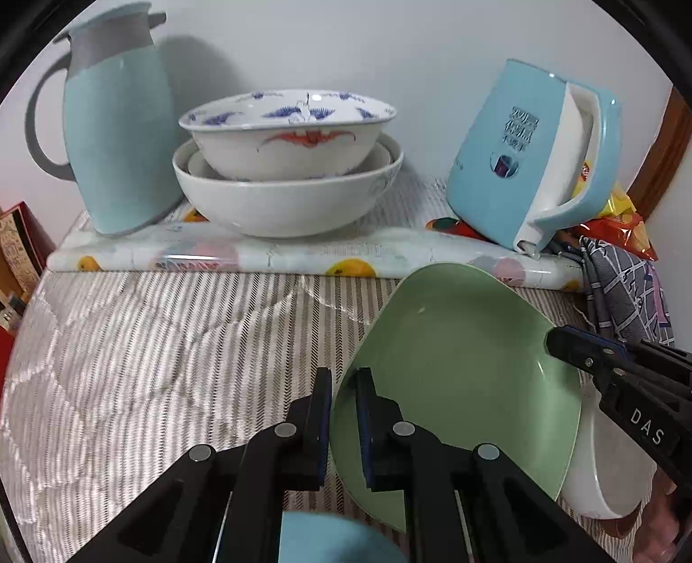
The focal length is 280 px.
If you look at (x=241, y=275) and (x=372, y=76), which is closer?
(x=241, y=275)

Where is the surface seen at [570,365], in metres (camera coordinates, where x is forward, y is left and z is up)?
(0.123, -0.140, -0.048)

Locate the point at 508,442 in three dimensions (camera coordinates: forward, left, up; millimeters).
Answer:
(121, -97, -91)

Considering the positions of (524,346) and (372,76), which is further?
(372,76)

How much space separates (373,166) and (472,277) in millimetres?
122

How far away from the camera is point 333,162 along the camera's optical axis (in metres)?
0.172

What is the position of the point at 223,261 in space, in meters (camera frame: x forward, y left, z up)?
(0.190, 0.090, 0.016)

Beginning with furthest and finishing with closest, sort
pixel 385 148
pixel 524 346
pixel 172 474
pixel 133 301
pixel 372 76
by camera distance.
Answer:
pixel 372 76 > pixel 385 148 > pixel 133 301 > pixel 524 346 > pixel 172 474

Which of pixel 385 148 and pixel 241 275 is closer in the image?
pixel 241 275

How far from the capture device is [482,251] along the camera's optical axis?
22.0 cm

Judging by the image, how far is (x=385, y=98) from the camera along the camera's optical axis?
0.275m

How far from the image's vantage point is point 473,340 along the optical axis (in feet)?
0.491

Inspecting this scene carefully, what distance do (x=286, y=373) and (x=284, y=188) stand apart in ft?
0.366

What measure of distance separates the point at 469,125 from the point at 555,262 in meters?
0.203

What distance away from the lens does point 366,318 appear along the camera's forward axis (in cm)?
19.5

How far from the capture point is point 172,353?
0.519 ft

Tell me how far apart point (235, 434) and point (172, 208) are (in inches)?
9.22

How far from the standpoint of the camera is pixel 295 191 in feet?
0.497

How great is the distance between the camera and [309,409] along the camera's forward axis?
8.6cm

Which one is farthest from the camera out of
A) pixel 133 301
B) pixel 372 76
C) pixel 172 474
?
pixel 372 76

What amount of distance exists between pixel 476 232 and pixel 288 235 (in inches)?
7.92

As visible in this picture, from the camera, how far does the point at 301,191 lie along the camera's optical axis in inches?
6.03

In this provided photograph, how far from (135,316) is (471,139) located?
0.351m
